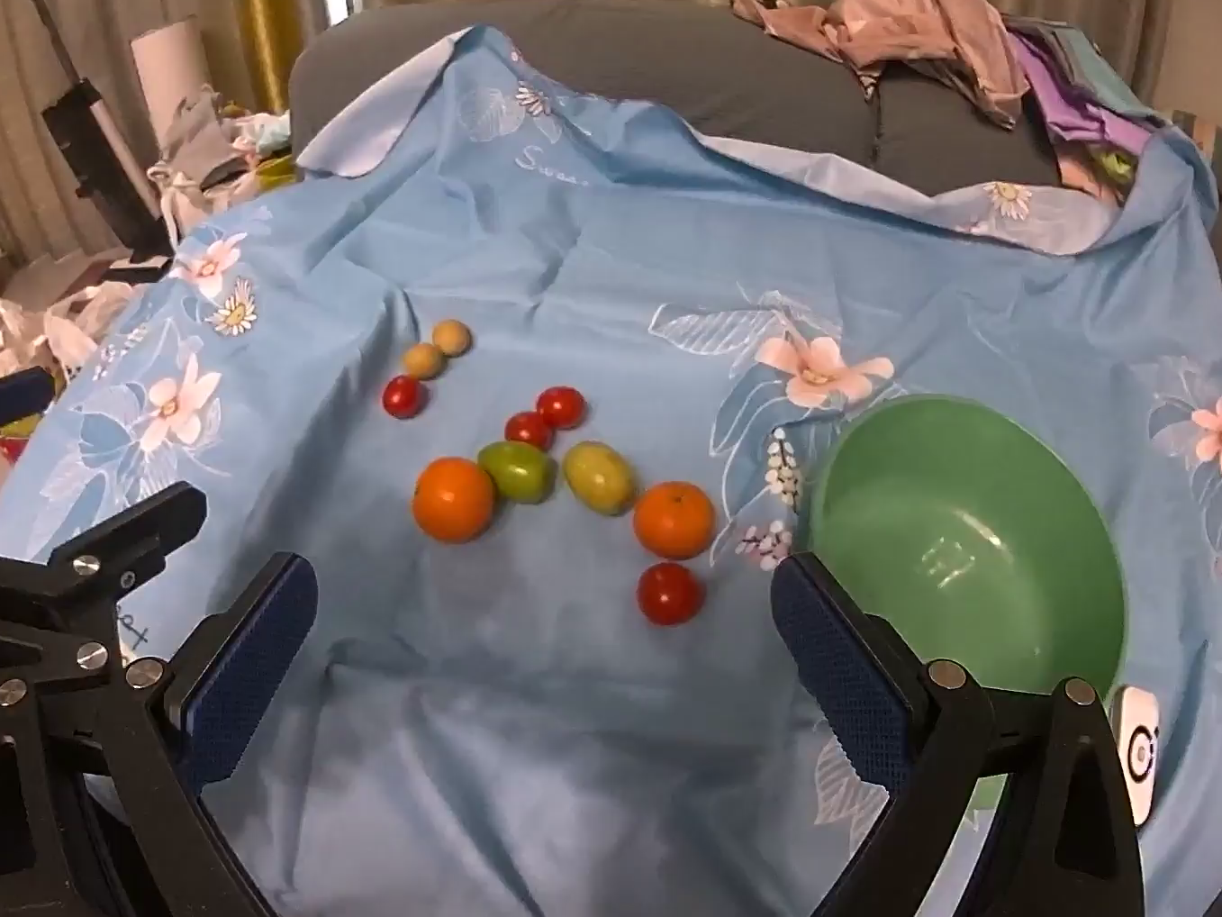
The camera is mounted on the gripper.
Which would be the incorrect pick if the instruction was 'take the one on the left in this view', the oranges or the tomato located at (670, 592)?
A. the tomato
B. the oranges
A.

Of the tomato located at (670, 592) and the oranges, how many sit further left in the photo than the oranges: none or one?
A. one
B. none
B.

